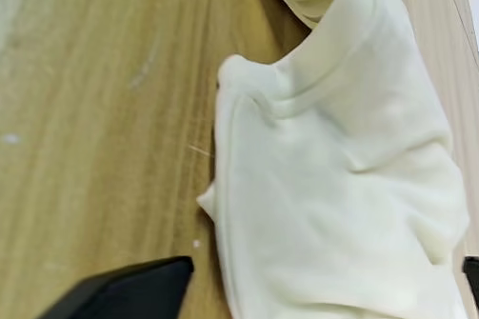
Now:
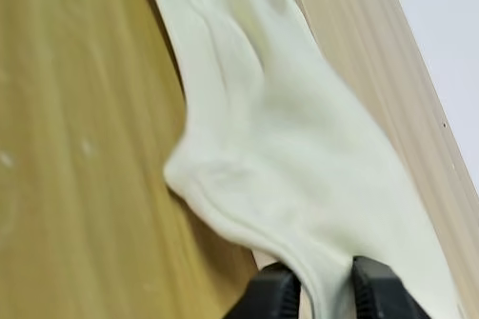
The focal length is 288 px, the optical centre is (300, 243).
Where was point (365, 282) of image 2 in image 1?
on the gripper
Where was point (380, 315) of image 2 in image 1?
on the gripper
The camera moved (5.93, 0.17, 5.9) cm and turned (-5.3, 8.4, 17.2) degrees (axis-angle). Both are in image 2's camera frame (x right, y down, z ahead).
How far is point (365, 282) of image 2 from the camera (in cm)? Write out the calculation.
Match in image 1: it moves with the camera, so can't triangulate
Estimated depth ≈ 7.1 cm
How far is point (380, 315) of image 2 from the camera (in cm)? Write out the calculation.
Match in image 1: it moves with the camera, so can't triangulate
Estimated depth ≈ 6.3 cm
